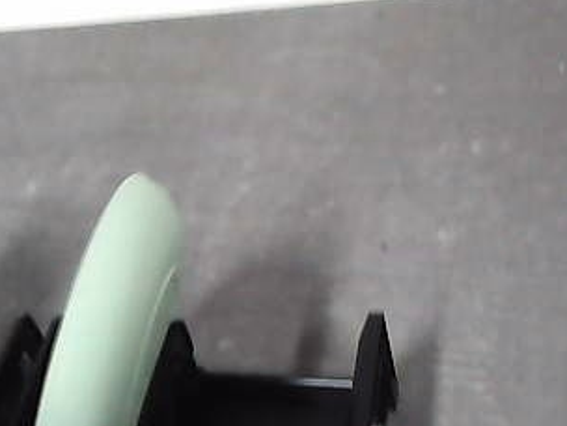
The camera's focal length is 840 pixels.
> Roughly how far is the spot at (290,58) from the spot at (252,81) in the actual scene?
Best guess: 38 mm.
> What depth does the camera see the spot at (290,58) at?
That's 723 mm.
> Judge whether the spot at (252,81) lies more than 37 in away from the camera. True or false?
False.
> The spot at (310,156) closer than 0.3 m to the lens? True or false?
False.
